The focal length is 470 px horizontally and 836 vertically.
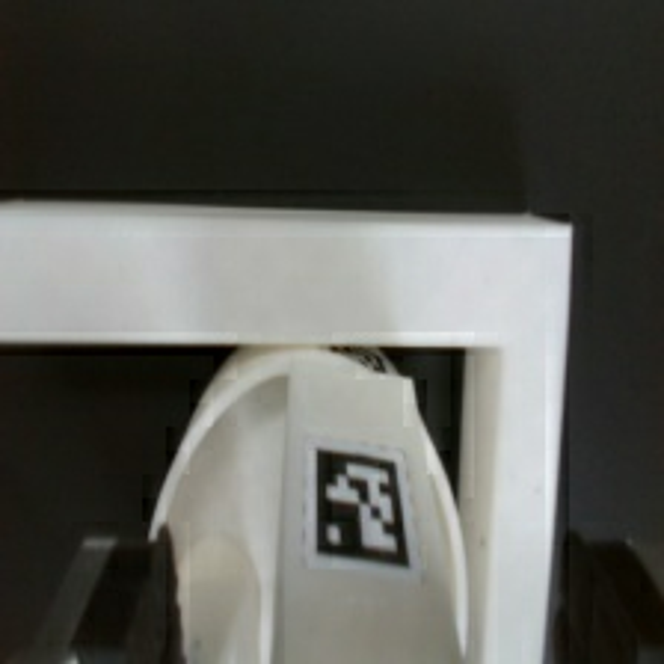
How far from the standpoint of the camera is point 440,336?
0.135 meters

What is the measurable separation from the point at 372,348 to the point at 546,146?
74 millimetres

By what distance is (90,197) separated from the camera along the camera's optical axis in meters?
0.151

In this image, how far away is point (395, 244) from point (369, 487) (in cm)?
4.2

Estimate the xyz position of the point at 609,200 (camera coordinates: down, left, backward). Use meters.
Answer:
(-0.025, -0.096, -0.166)

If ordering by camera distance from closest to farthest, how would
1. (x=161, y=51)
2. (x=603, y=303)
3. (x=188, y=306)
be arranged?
1. (x=188, y=306)
2. (x=161, y=51)
3. (x=603, y=303)

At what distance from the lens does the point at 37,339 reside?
0.412 ft

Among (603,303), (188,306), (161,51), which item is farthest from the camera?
(603,303)

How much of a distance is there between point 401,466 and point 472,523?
57mm

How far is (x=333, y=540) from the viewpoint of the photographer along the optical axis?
0.098 metres

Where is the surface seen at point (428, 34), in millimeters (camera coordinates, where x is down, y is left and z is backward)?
(-54, -30, -155)

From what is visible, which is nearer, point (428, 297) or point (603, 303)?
point (428, 297)

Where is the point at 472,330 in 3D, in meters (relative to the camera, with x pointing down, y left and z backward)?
(0.001, -0.040, -0.136)

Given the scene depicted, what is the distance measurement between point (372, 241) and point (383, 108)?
0.126 feet

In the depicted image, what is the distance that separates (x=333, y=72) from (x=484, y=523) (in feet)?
0.312

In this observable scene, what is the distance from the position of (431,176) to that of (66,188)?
119 mm

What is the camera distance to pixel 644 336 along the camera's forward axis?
6.82 inches

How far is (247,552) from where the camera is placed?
0.524ft

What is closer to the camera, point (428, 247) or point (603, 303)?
point (428, 247)

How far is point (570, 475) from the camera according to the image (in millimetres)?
177

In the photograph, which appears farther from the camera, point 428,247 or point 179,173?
point 179,173

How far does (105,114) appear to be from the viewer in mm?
149

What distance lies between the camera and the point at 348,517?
0.336 feet
